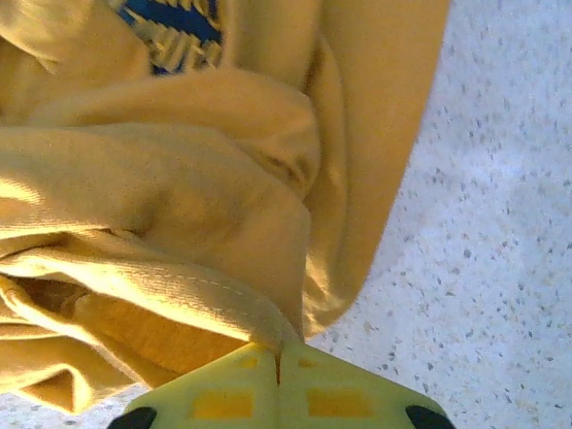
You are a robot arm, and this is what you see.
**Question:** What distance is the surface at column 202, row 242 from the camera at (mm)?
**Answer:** 122

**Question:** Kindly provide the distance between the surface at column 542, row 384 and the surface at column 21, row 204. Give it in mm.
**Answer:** 220

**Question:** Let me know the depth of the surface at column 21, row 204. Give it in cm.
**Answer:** 10.4

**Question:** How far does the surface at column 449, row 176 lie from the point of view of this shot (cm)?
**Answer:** 20.7

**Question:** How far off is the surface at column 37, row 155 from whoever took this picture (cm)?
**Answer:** 10.8

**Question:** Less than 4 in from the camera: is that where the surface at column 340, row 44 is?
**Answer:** No.

